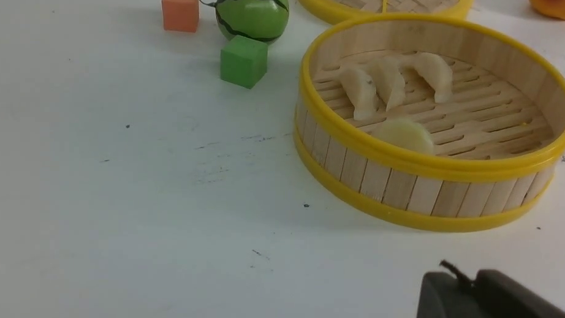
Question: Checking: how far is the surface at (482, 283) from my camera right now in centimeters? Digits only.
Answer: 11.0

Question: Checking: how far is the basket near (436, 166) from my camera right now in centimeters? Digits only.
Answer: 38.1

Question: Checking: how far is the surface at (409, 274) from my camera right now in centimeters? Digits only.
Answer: 38.8

